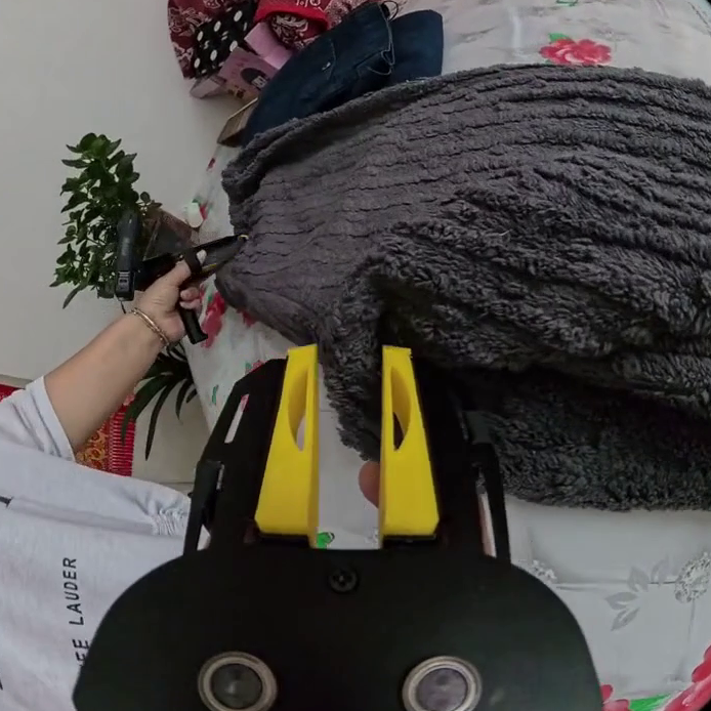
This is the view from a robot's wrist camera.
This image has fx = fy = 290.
[request] Can you estimate how far pixel (478, 571) is from pixel (125, 178), in metres? Number only.
[reply] 0.808
[request] Can you estimate how far pixel (306, 608) is from pixel (461, 568), in metres? Number only.
[reply] 0.030
[request] Can you estimate how far pixel (219, 375) is from pixel (244, 358), in metres? Number only.
[reply] 0.078
[request] Guess how far pixel (125, 178) is from the lens. I need it in metres. Number only.
[reply] 0.449
